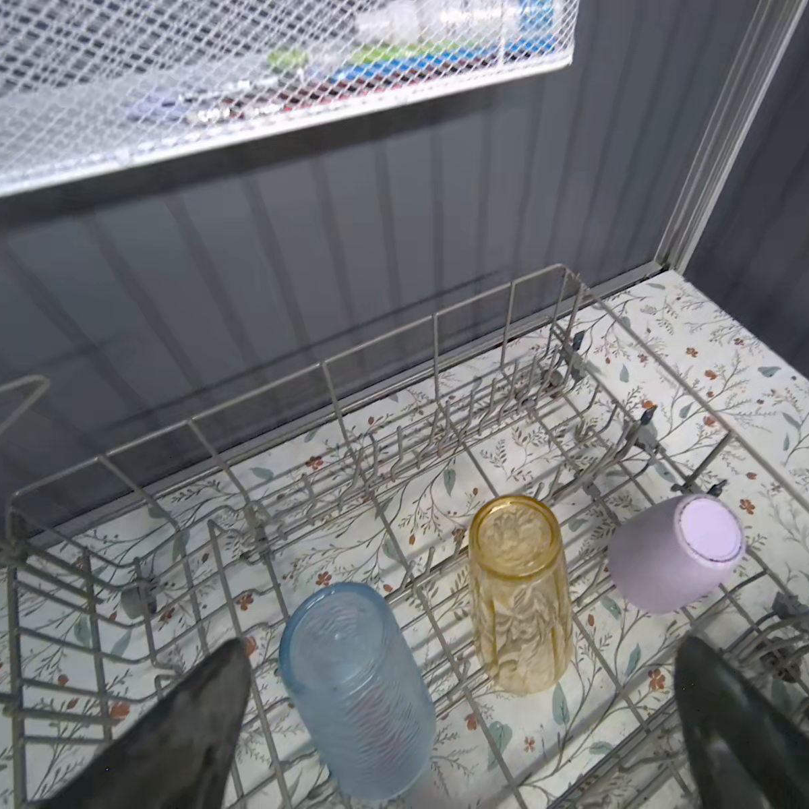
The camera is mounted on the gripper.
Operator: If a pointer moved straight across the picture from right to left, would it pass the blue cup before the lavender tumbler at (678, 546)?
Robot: No.
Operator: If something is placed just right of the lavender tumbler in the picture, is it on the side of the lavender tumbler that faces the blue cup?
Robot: No.
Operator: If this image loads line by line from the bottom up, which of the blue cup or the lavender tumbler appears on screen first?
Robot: The blue cup.
